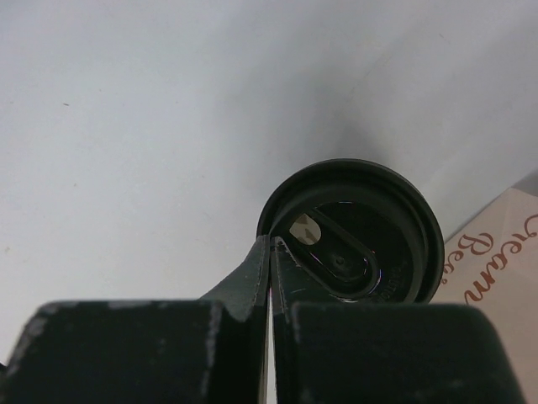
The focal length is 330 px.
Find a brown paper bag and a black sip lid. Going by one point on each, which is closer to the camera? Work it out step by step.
Brown paper bag: at (490, 273), depth ~ 21.6 cm
Black sip lid: at (357, 226), depth ~ 15.2 cm
Compare the depths: 15.2 < 21.6
Closer to the camera: black sip lid
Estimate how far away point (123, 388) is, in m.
0.029
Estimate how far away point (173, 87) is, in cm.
21.6
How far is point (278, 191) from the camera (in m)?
0.159
